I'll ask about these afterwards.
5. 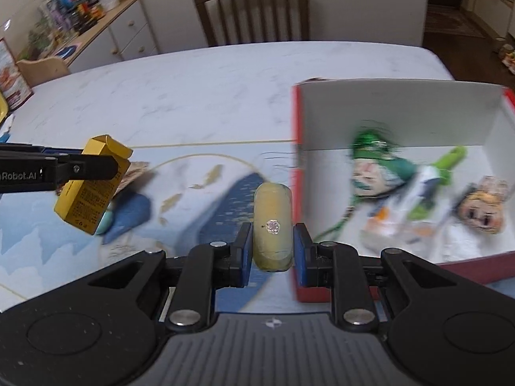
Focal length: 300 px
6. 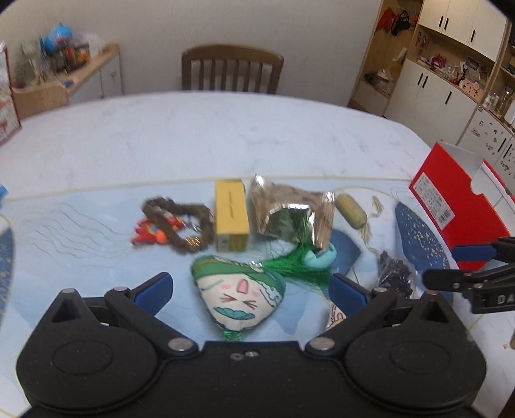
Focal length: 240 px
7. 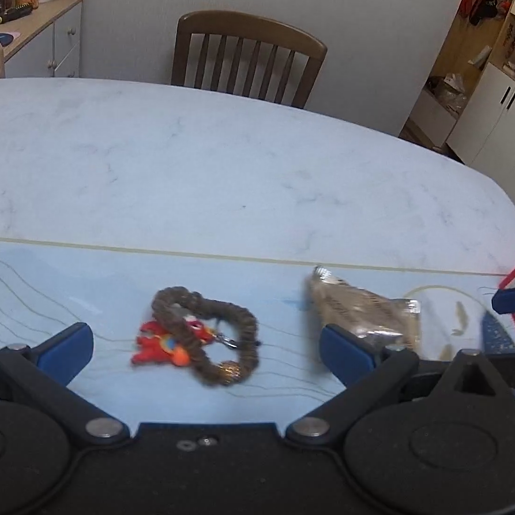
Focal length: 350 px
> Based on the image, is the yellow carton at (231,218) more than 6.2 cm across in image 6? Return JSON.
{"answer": false}
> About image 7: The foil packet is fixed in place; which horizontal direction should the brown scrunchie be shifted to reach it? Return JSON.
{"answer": "right"}
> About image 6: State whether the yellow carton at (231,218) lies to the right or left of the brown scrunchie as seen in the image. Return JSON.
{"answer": "right"}
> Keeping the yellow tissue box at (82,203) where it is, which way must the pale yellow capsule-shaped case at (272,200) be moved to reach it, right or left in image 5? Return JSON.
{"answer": "left"}
